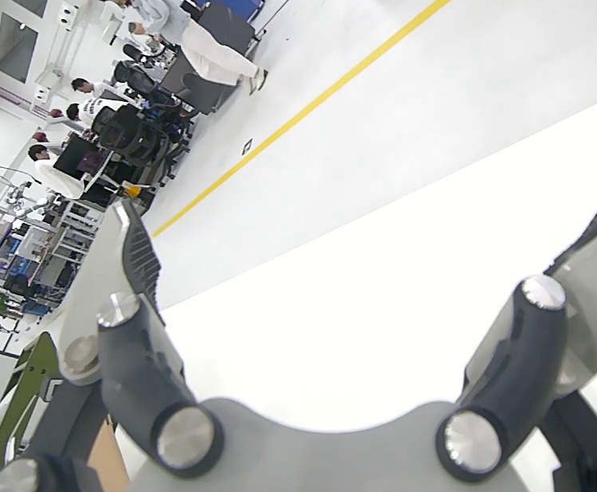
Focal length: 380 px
the spot at <1, 74> behind the spot at <482, 201> (depth) ... 5.54 m.
the spot at <242, 130> farther than the spot at <360, 296> by ... 2.62 m.
measured distance the spot at <360, 296> to the spot at <482, 201> ... 0.16 m.
the spot at <14, 32> vs the spot at <196, 451> nearer ... The spot at <196, 451>.
the spot at <291, 9> depth estimate ... 3.22 m.
